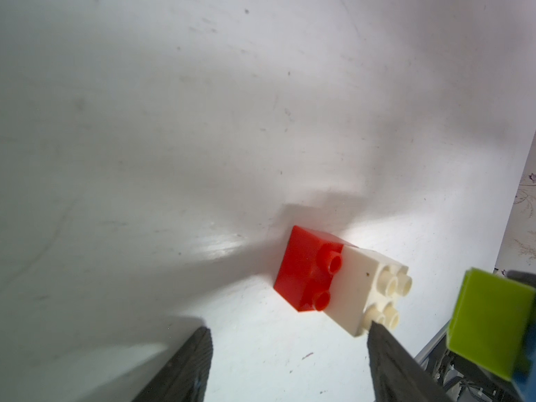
Q1. Depth to the red brick at <304, 269>, please. Answer in millimeters. Digits only.
A1. 102

Q2. Fingertips to the white brick at <368, 288>: how far (millimeters)? Digits only.
A2. 36

Q3. The lime-green brick at <484, 324> is on the left or the right of the end effector?
A3. right

Q4. With a tolerance of 40mm, is the gripper pointed at the red brick at <304, 269>? Return a boolean.
A4. true

Q5. Going by the picture from the wrist, should the gripper shift up or shift down to point at the lime-green brick at <484, 324>?
A5. up

